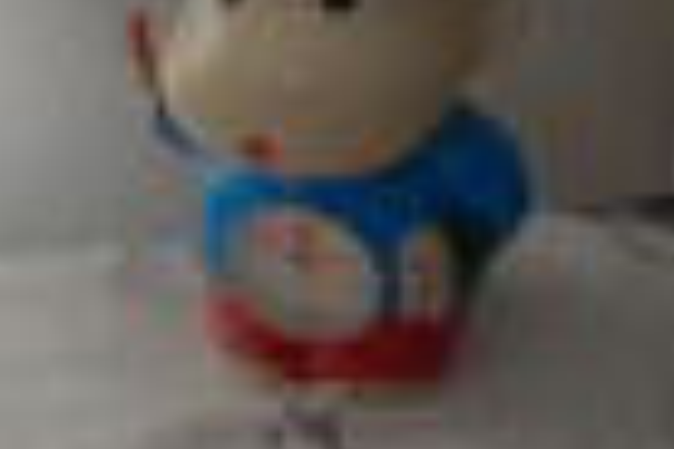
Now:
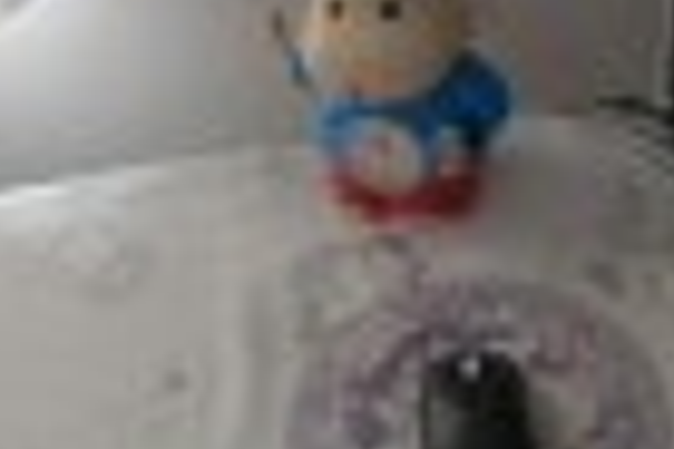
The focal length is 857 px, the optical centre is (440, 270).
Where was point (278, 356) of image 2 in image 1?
out of view
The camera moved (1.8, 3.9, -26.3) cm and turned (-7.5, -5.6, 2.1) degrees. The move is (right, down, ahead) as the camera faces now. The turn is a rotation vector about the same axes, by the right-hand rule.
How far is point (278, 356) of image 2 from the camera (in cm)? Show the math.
Same point in image 1: out of view, so can't triangulate
Depth by eye ≈ 54.7 cm
